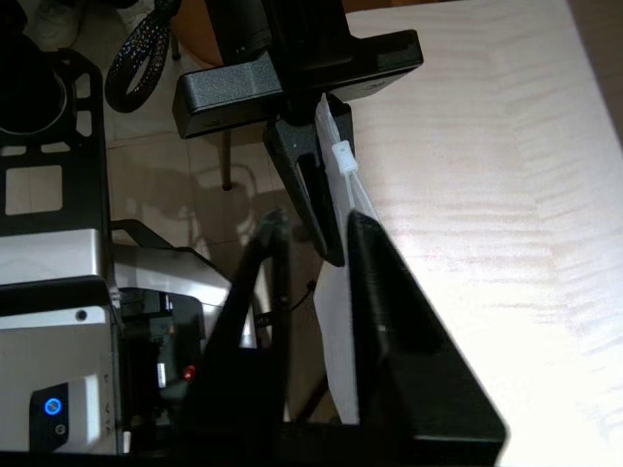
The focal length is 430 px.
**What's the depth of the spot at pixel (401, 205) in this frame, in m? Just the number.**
0.303

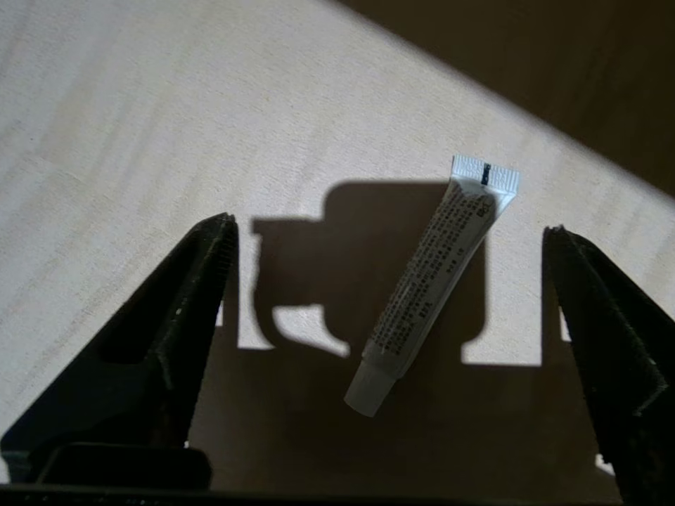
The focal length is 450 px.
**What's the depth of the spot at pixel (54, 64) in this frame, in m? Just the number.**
0.121

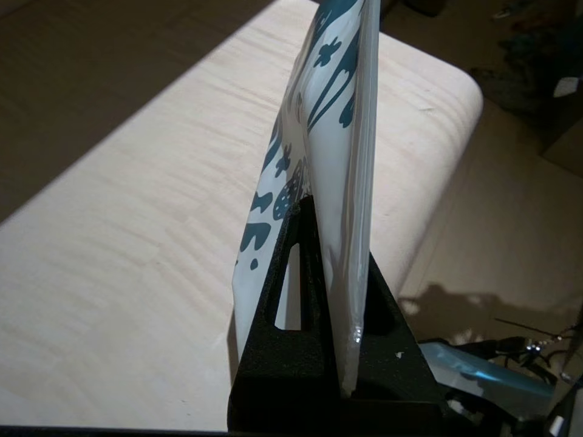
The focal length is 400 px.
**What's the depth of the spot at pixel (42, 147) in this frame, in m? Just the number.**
0.242

